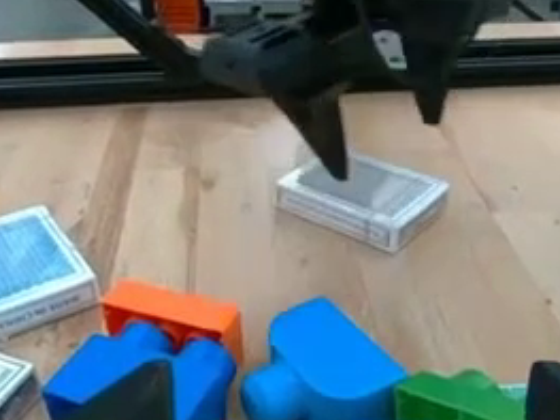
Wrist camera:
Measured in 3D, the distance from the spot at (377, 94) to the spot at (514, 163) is 15.8 centimeters.
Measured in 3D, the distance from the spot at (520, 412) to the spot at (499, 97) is 41.7 centimeters.
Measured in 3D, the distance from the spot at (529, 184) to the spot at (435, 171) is 6.4 centimeters.
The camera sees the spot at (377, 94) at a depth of 61.7 centimeters.
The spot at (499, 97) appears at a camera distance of 60.7 centimeters.
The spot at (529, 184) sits 47.5 centimeters from the camera.
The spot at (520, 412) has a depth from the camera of 24.1 centimeters.
